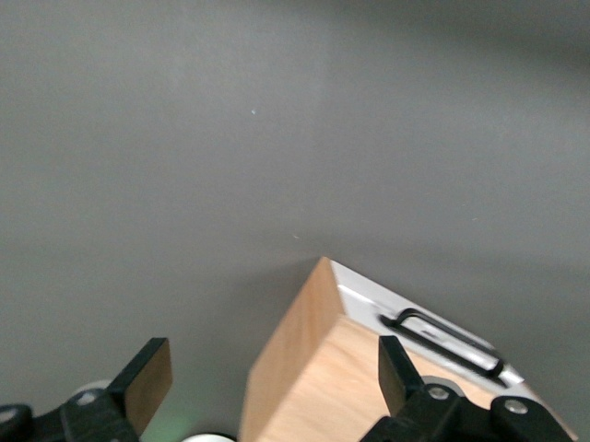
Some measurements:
Tell me how far into the scene the cabinet @ (313, 369) sits, measured from the camera. (Unit: metres)
=> approx. 0.406 m
How far is it from the cabinet @ (313, 369) over to pixel (78, 260)? (Unit: metres)
=> approx. 0.438 m
Give me the depth of pixel (78, 260). (Unit: metres)
=> approx. 0.590 m
Please give distance of pixel (74, 121) from pixel (200, 273). (Unit: metres)
=> approx. 0.303 m
I want to know how far pixel (239, 173) is from the camera. (Unit: metres)
=> approx. 0.562 m
